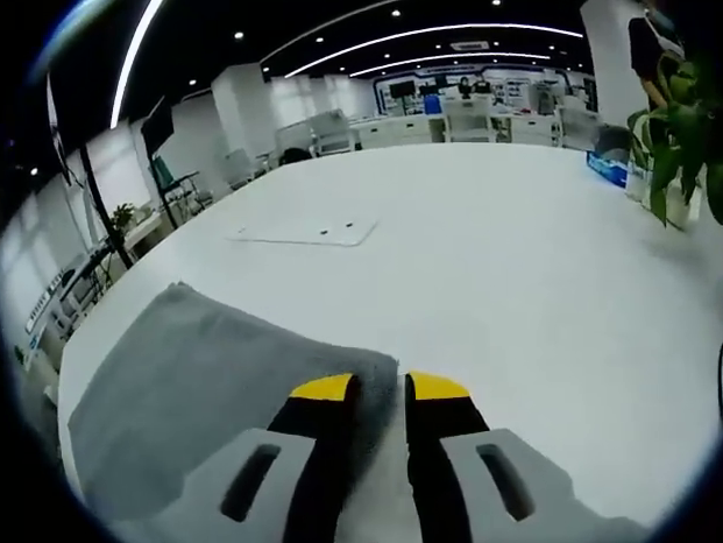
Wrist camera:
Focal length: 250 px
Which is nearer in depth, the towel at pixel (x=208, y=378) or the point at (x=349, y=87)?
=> the towel at pixel (x=208, y=378)
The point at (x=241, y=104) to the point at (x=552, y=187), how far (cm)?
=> 457 centimetres
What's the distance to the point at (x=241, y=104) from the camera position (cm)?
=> 312 centimetres
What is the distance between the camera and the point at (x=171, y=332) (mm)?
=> 217 millimetres
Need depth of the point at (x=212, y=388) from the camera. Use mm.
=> 150 millimetres
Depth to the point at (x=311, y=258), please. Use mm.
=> 270 millimetres
